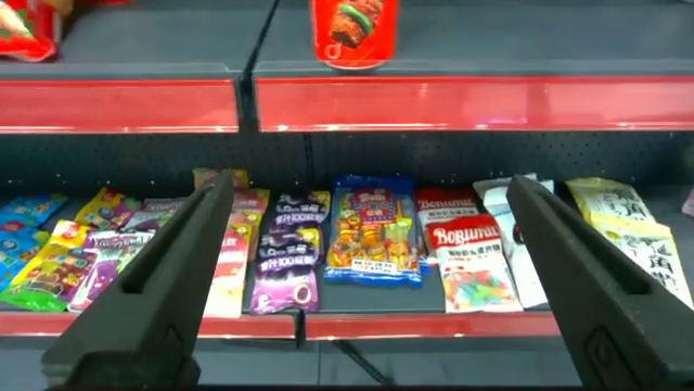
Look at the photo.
Operator: Length of the red snack bag at [466, 238]?
Robot: Roughly 16.2 centimeters
Operator: Which one is more distant from the lens: the can at [355, 23] or the red snack bag at [466, 238]?
Robot: The red snack bag
Operator: For my lab report, what is the width of the red snack bag at [466, 238]?
Robot: Roughly 10.9 centimeters
